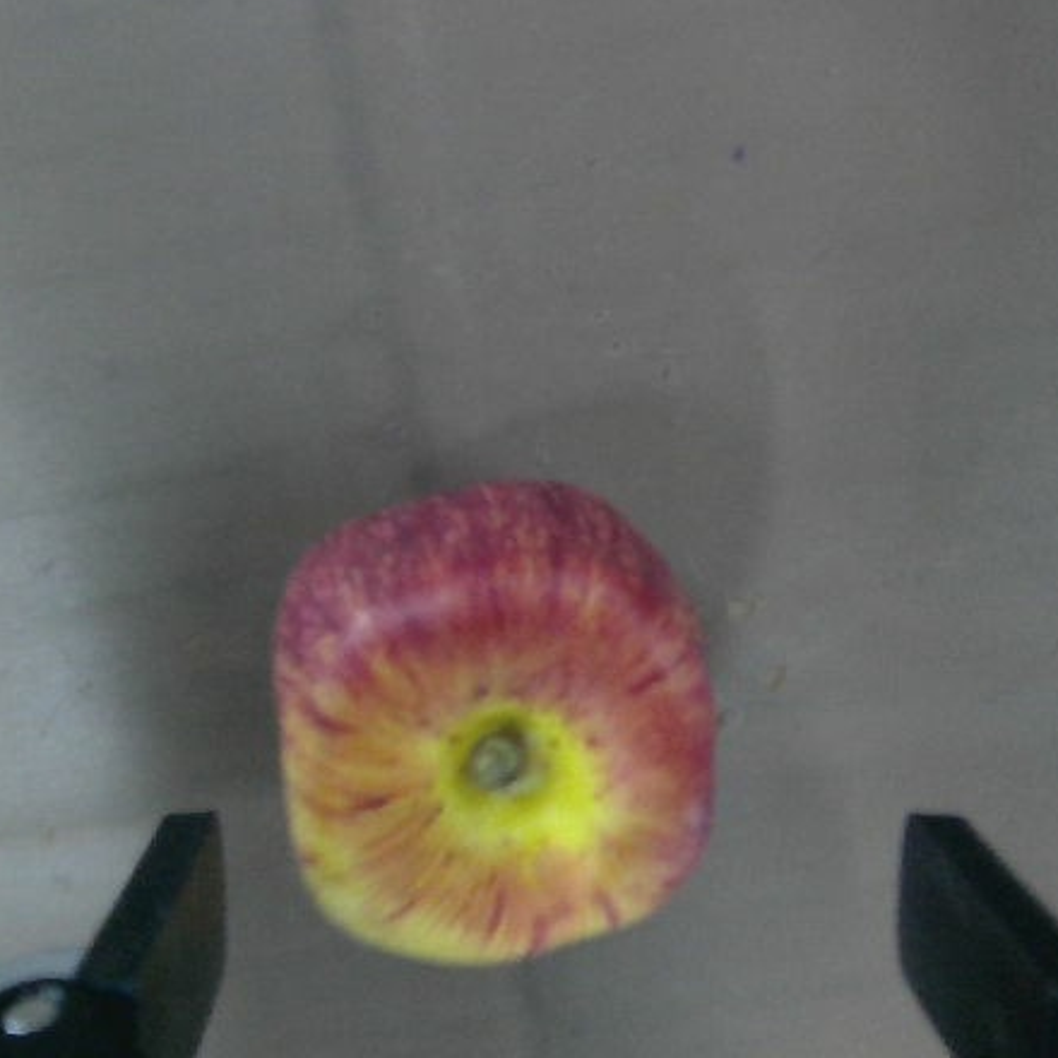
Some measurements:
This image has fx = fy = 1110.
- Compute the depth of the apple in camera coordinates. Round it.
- Around 16 centimetres.
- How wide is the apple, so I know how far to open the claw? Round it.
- Around 7 centimetres.
